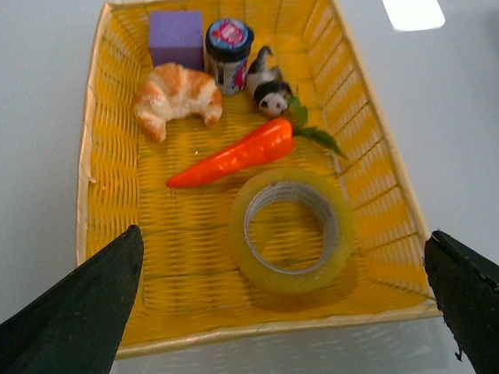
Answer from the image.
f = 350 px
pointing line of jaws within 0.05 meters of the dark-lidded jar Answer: yep
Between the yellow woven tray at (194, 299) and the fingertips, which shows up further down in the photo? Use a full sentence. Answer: In the photo, the yellow woven tray at (194, 299) appears further down.
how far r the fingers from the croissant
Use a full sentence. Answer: The Euclidean distance from the gripper fingertips to the croissant is 0.30 meters.
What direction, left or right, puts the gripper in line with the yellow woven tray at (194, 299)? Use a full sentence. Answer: In the photo, the yellow woven tray is found to the left of the gripper.
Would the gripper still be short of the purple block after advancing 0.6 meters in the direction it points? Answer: nope
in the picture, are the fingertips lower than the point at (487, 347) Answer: Nope.
